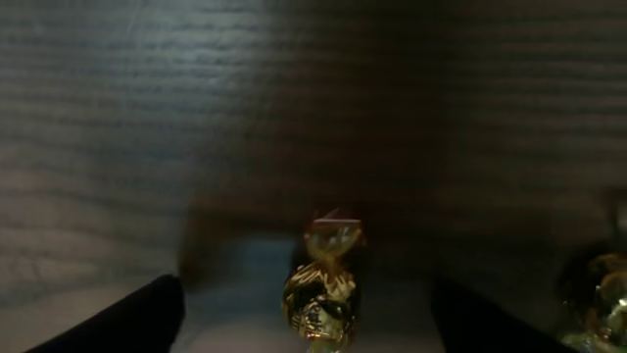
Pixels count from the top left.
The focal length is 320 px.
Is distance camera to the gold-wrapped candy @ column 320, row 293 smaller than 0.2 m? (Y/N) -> Y.
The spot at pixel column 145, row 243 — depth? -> It's roughly 0.098 m from the lens.
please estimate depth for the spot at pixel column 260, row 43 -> The depth is 0.076 m.
